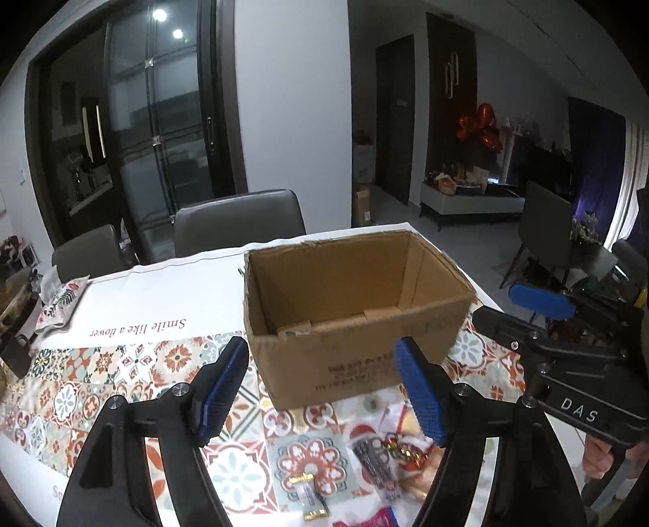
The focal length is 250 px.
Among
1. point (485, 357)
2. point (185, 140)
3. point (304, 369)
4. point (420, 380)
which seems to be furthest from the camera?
point (185, 140)

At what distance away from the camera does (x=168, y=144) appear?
1064mm

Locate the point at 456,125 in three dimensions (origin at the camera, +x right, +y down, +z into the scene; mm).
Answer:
(1362, -1526, 1915)

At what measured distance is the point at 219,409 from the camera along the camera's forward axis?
77mm

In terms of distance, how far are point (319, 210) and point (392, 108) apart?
219.9 cm

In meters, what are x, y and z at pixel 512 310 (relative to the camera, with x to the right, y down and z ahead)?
(1.302, 0.235, 1.321)

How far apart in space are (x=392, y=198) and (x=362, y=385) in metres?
3.074

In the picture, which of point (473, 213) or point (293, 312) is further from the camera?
point (473, 213)

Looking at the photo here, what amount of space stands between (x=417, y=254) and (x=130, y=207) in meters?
1.638

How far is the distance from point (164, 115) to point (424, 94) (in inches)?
89.25

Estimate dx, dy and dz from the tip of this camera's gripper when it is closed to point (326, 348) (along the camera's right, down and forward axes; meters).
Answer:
(0.004, 0.027, 0.078)

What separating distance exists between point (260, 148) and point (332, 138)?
0.388m

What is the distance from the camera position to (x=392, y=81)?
2.299 metres

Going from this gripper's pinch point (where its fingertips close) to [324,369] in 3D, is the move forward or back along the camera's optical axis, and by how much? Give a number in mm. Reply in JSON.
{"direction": "forward", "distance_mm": 99}

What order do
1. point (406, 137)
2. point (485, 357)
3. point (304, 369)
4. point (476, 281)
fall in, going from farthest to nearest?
point (406, 137)
point (476, 281)
point (485, 357)
point (304, 369)

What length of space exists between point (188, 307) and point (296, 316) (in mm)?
236

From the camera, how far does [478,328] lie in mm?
131

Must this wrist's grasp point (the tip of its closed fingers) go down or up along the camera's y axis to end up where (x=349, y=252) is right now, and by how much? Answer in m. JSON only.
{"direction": "up", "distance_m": 0.066}

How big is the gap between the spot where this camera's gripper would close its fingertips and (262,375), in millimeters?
123

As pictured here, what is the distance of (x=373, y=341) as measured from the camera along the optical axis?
219mm

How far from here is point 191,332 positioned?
0.390m

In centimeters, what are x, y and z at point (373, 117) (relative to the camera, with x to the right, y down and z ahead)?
(73.9, -224.1, 296.1)

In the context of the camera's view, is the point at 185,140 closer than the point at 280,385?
No

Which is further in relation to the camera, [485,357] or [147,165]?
[147,165]

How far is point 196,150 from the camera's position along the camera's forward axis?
1139 mm

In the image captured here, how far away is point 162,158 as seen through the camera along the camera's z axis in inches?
43.28

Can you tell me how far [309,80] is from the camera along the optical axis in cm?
98.1
